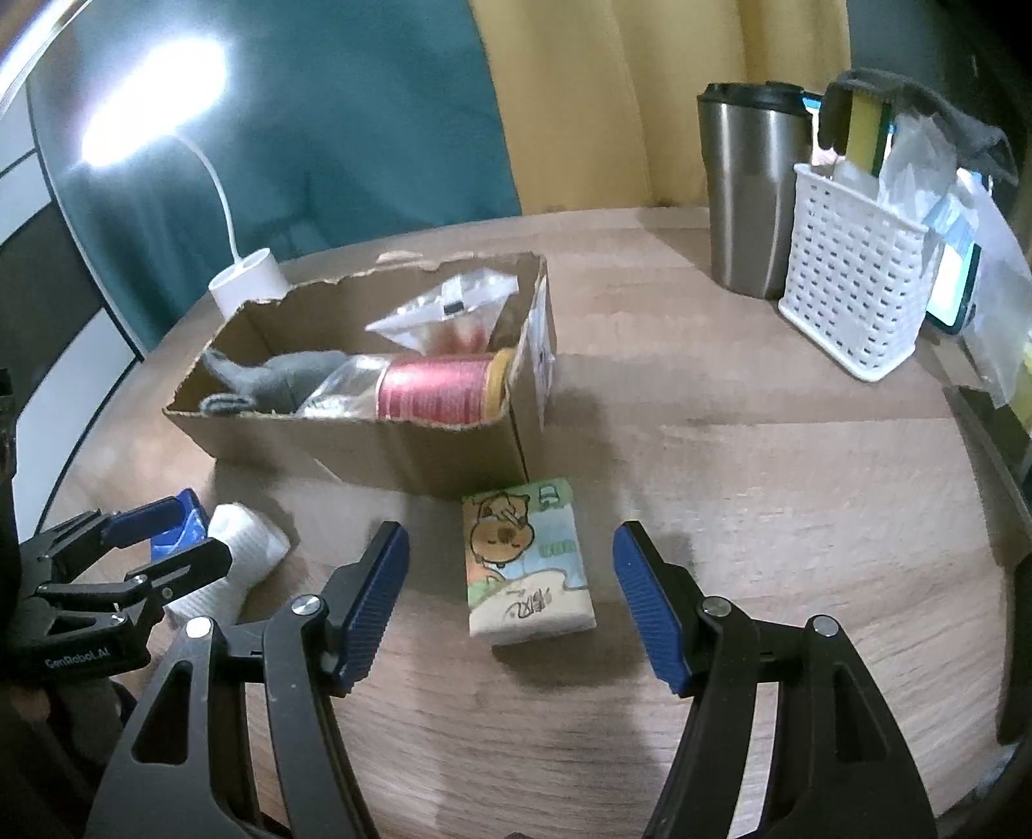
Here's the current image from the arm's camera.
between the steel tumbler and the torn cardboard box which is further from camera
the steel tumbler

Set the gripper width for the cartoon tissue pack: how wide is it?
roughly 1.8 inches

Tell me the distance from the viewpoint to the rolled white sock.
roughly 6.5 inches

Depth reading at the cartoon tissue pack?
roughly 5.7 inches

